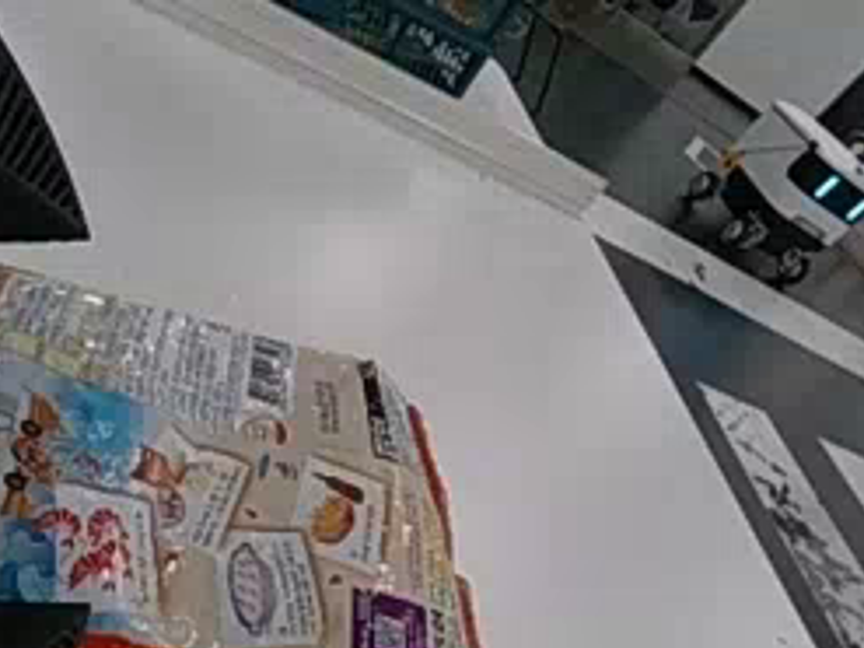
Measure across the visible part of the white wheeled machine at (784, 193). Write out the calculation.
Actual span ≈ 79.5 cm
Edge pixels: (735, 144), (834, 243)
Apparent span = √((834 - 735)² + (243 - 144)²) = 140 px
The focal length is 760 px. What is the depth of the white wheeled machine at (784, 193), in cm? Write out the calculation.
Depth = focal length · actual span / apparent span = 760 · 79.5 / 140 = 431.6 cm
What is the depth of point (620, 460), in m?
0.487
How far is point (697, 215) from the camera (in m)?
4.493
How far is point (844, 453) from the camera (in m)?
3.127
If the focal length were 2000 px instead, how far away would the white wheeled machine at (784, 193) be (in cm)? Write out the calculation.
Depth = focal length · actual span / apparent span = 2000 · 79.5 / 140 = 1135.7 cm
